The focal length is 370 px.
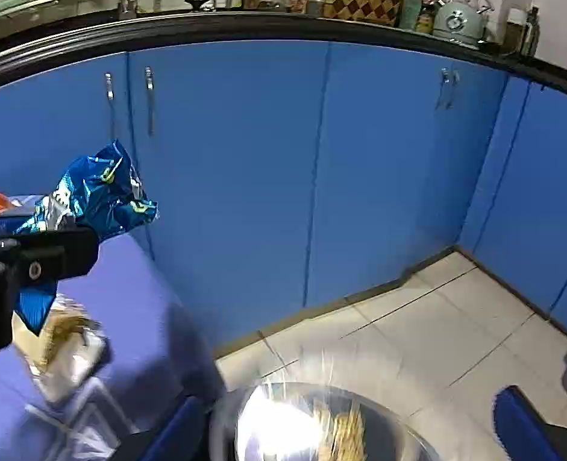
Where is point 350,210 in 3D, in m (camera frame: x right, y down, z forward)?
(0.164, -0.050, 0.909)

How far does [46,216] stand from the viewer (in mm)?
126

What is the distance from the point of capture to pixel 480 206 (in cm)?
119.3

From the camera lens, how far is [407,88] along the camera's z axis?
78.7cm

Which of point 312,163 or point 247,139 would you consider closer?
point 247,139

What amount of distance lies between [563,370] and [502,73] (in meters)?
0.97

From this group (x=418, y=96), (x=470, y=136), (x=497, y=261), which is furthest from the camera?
(x=497, y=261)

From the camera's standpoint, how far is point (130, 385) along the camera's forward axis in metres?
0.19

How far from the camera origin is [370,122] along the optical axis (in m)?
0.79

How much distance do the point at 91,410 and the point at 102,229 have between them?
10.9cm

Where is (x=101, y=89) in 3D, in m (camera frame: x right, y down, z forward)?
(-0.276, -0.216, 0.479)

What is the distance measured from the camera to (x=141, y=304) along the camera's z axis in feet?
0.81

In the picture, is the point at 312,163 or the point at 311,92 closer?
the point at 311,92

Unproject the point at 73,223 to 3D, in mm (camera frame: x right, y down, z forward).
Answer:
(-81, -6, 127)

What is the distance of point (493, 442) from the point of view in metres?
0.68

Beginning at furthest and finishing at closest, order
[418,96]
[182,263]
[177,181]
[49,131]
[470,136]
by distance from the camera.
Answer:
[470,136] > [418,96] > [182,263] > [177,181] > [49,131]

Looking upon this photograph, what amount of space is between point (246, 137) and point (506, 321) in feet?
3.27

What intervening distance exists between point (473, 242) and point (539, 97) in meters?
0.61

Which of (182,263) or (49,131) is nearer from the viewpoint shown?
(49,131)

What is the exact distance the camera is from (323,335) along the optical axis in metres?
0.99

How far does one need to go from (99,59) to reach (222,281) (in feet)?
1.72

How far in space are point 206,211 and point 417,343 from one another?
68.8 cm

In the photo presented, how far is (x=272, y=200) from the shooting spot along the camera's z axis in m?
0.77
